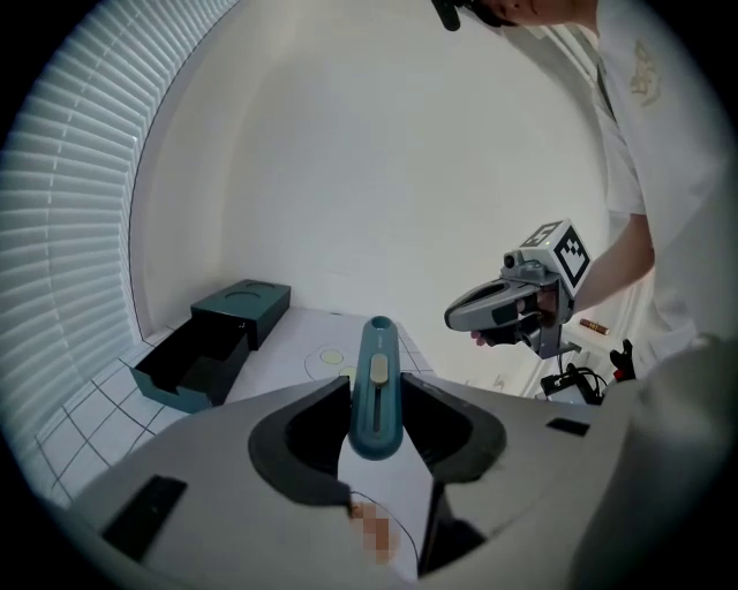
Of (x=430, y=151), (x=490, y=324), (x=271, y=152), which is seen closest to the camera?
(x=490, y=324)

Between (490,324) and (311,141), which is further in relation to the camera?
(311,141)

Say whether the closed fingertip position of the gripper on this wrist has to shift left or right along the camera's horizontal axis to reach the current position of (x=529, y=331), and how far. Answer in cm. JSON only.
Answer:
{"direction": "right", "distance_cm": 18.8}

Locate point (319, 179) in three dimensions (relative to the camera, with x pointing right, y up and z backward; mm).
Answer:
(-144, 327, -433)

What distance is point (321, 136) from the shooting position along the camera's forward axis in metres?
0.398

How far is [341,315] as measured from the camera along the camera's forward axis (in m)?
0.527

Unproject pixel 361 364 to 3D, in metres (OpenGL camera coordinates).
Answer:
(-0.006, -0.047, -0.109)

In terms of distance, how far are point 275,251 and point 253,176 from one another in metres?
0.239

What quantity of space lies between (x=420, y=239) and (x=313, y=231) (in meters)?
0.327

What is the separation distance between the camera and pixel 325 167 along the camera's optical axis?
0.427m

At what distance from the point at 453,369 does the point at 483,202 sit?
687 mm

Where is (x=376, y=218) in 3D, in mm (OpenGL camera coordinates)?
(17, 222, -489)

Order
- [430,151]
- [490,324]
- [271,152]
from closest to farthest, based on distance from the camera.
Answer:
[490,324] < [271,152] < [430,151]

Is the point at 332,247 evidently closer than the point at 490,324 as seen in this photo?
No

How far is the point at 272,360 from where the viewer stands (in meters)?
0.279

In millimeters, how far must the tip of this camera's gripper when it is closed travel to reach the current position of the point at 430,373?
282

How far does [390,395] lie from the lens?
9.6 cm

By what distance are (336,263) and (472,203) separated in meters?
0.515

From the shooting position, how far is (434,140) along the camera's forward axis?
1.473ft

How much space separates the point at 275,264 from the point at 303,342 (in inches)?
10.45

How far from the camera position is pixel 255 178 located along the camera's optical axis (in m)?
0.397

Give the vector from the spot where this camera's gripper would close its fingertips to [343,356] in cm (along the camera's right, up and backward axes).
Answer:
(-6.4, -7.5, -23.0)

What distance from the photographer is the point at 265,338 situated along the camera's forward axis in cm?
32.8

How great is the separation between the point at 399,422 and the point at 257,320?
292 millimetres

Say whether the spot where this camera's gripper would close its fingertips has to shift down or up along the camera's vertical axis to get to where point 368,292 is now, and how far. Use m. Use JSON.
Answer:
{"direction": "up", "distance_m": 0.058}

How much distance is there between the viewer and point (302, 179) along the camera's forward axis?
0.425 metres

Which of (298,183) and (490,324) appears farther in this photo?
(298,183)
